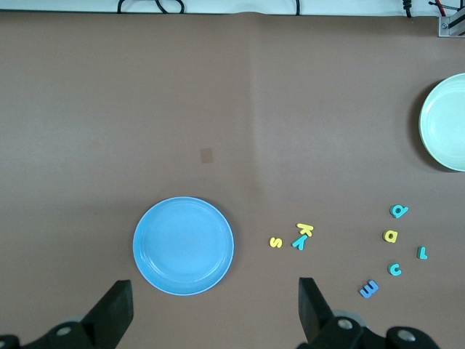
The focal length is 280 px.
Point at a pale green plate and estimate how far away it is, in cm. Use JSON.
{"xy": [445, 123], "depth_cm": 57.8}
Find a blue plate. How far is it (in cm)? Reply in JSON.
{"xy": [183, 245], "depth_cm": 57.2}
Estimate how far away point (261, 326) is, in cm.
59.0
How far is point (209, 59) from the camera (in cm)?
56.6
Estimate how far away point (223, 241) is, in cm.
57.1
